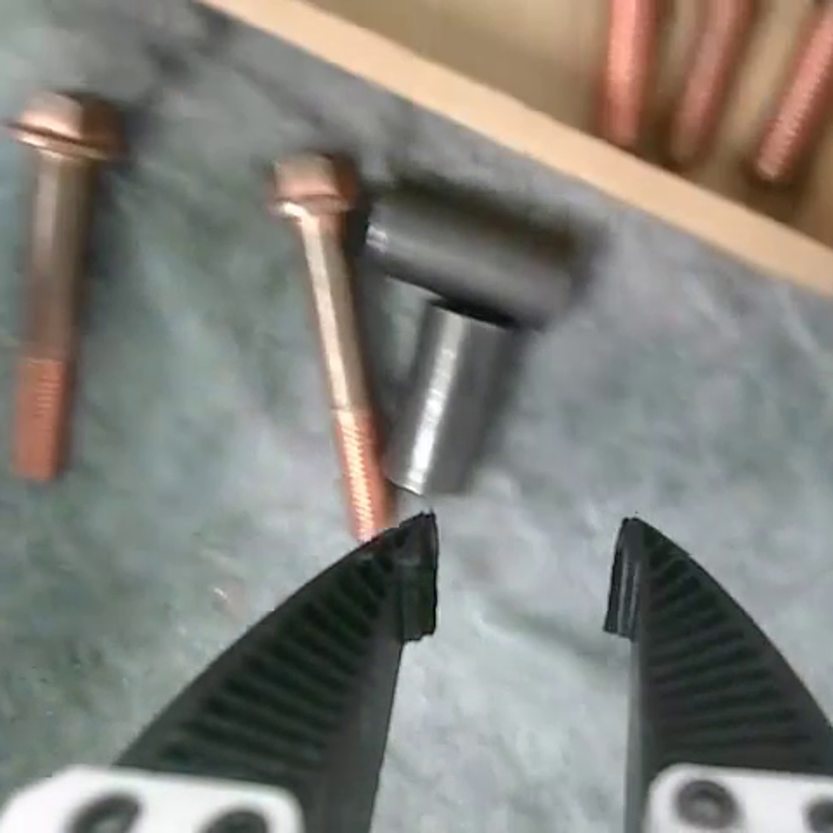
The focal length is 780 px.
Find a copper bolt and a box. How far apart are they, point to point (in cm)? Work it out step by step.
Copper bolt: pixel (73, 131), depth ≈ 13.3 cm
Box: pixel (509, 68), depth ≈ 14.0 cm
Gap across the image ≈ 7.5 cm
Depth gap = 14.0 - 13.3 = 0.7 cm
Straight-line distance = √(gap across the image² + depth gap²) = √(7.5² + 0.7²) = 7.5 cm
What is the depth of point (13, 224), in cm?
14.9
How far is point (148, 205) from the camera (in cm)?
14.7
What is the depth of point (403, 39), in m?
0.14
